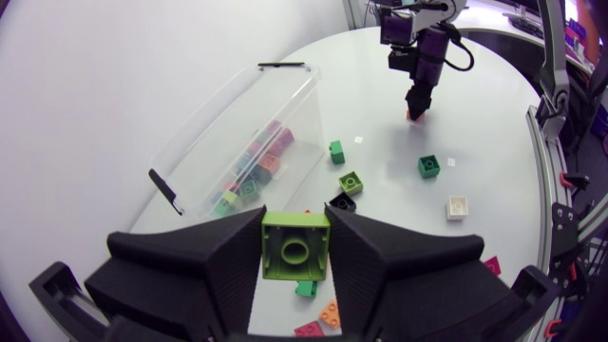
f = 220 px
Input: From this vantage point, how far off is the lime-green brick seen at (296, 249)? Answer in a sentence.
Output: I'd estimate 104 millimeters.
Input: Looking at this photo, what's the depth of the spot at (373, 160)? Tell me briefly.
Output: 383 millimeters, roughly.
Input: distance from camera to the spot at (142, 152)? Tell me briefly.
Output: Roughly 487 millimeters from the viewpoint.
Input: Compare the depth of the spot at (288, 67) and the spot at (145, 145); which is closer to the camera? Tell me briefly.
Output: The spot at (288, 67), I think.
Input: Please compute the straight-line distance between the lime-green brick seen at (296, 249) and the spot at (145, 145). Tell me briefly.
Output: Around 573 millimeters.
Input: Along the viewing direction, how far away is the spot at (177, 191)? Answer in a sentence.
Output: That's 252 millimeters.
Input: What's the depth to the spot at (466, 173)? Tell me briefly.
Output: About 293 millimeters from the camera.
Input: What distance separates the spot at (245, 187) from the camera? Tell me briefly.
Output: 267 millimeters, roughly.
